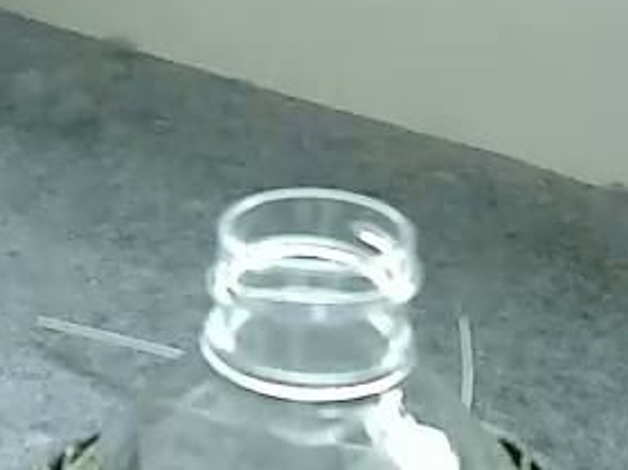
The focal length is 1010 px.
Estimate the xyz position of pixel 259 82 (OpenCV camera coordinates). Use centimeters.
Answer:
(-2.6, -7.4, 49.2)

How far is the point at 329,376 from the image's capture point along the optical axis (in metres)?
0.088

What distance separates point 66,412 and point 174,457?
0.207 metres

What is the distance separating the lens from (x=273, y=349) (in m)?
0.088

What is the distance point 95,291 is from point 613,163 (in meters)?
0.239

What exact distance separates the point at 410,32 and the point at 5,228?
0.200 m

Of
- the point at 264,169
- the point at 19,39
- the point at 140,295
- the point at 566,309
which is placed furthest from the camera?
the point at 19,39

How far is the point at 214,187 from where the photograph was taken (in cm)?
40.7

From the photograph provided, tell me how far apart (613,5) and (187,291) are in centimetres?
21.3

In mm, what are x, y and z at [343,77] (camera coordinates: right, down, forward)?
(14, -74, 477)

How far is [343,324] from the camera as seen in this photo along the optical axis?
87 mm

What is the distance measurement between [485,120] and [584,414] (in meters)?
0.176

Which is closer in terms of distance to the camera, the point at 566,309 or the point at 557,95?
the point at 566,309

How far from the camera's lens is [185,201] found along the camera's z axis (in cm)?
39.6

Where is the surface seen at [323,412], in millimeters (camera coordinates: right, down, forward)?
(1, 15, 88)

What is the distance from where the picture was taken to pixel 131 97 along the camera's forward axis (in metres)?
0.463

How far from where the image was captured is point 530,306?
371mm

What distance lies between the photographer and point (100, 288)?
1.117 feet

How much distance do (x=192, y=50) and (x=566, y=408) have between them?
264mm

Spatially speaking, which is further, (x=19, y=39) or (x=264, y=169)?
(x=19, y=39)

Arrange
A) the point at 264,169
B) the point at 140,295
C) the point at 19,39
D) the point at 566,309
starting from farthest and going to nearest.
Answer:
the point at 19,39 > the point at 264,169 > the point at 566,309 > the point at 140,295

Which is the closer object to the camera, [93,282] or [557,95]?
[93,282]

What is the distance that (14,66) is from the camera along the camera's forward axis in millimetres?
472
